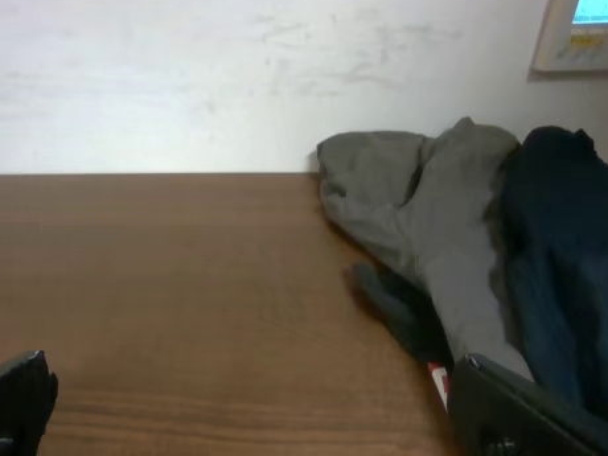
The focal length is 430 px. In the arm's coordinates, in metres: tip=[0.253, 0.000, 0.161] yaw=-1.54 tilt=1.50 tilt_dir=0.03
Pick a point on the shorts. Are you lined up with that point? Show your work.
Shorts: pixel (590, 271)
Where the gripper would land if lowered straight down: below the picture
Offset right in the picture ≈ 0.221 m
Offset up in the picture ≈ 0.164 m
Picture right, in the arm's axes = (cos(yaw), sin(yaw)) = (cos(-1.54), sin(-1.54)) = (0.031, -1.000)
Picture up, in the arm's axes = (-sin(yaw), cos(yaw)) = (1.000, 0.031)
Move = offset right × picture right + offset up × picture up = 0.221 × (0.031, -1.000) + 0.164 × (1.000, 0.031) = (0.171, -0.216) m
New position = tip + move = (0.253, 0.000) + (0.171, -0.216) = (0.424, -0.216) m
Length of the move = √(0.171² + (-0.216)²) = 0.275 m
Lined up (within 0.02 m)? 0.275 ≥ 0.02, so no
